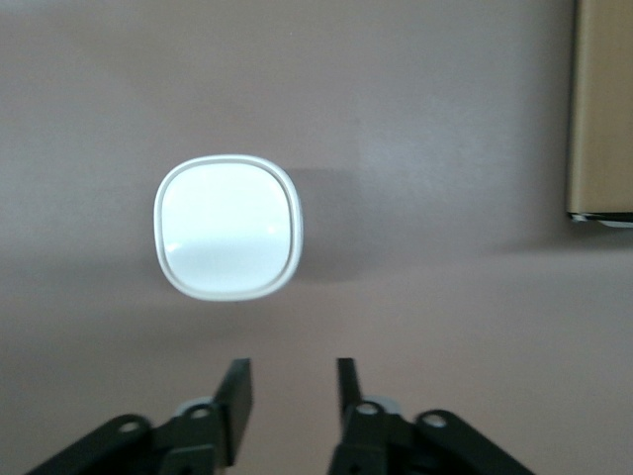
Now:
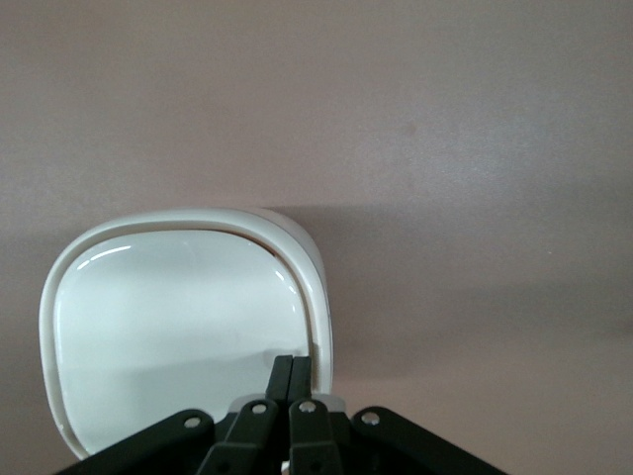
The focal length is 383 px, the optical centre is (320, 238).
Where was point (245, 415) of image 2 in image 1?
on the gripper
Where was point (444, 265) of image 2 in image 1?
[378, 208]
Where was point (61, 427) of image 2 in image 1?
[162, 264]
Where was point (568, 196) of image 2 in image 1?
[455, 165]
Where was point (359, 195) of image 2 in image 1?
[325, 162]
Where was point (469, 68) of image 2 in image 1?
[393, 84]
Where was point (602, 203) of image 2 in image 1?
[477, 169]
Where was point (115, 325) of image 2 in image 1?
[193, 210]
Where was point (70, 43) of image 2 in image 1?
[144, 63]
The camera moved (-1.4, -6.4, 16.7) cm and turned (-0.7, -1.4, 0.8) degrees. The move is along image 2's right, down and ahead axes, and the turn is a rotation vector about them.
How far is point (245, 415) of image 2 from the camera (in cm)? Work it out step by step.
Same point in image 1: it moves with the camera, so can't triangulate
Depth ≈ 10.4 cm
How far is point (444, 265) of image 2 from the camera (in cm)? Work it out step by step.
Same point in image 1: (378, 208)
Lens distortion: small
Corrected for the turn = (378, 208) rotated by (0.7, 1.4, -0.8) degrees = (387, 202)
Parallax in y = 202 - 265 = -63 px
Pixels from centre = 202 - 238 = -36 px
Depth = (focal length × move down - pixels from centre × move ahead) / parallax = (383 × (-6.4) - (-36) × 16.7) / (-63) = (-2451.2 - (-601.2)) / (-63) = -1850 / (-63) = 29.4 cm
